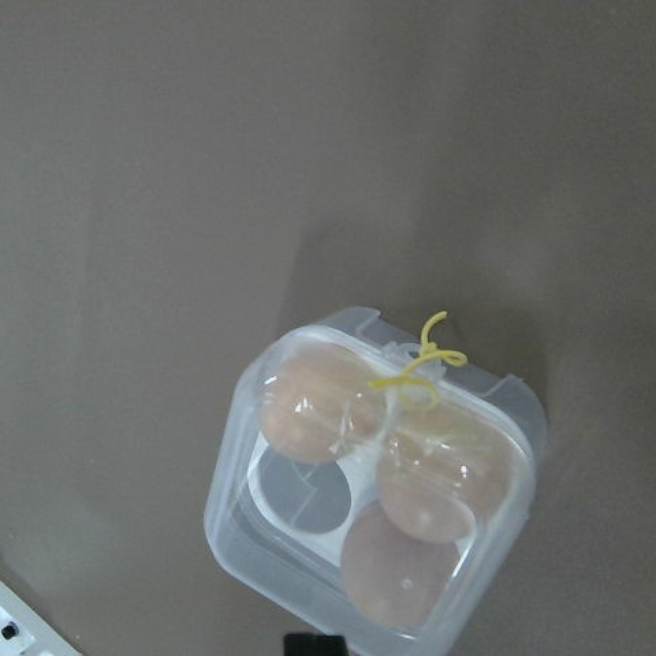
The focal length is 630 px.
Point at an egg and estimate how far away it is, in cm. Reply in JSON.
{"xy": [397, 574], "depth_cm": 21.7}
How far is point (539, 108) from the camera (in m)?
0.198
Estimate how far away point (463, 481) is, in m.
0.194
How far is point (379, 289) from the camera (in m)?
0.247
